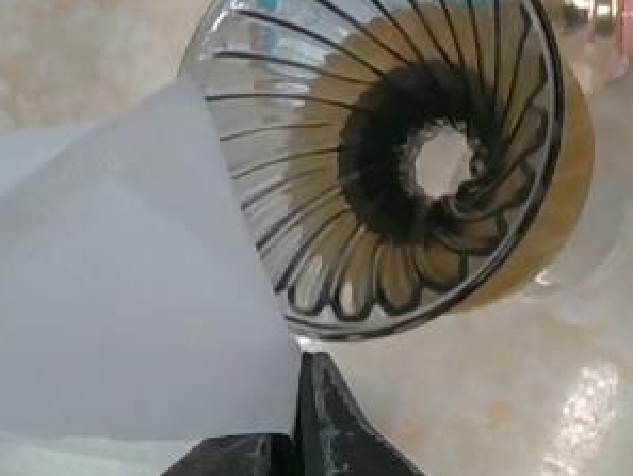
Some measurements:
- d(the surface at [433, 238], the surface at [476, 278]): 2 inches
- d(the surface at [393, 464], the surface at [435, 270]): 5 inches
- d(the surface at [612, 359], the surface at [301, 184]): 7 inches
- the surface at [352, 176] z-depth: 11 inches
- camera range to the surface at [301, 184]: 10 inches
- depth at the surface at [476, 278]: 8 inches
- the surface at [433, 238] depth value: 10 inches
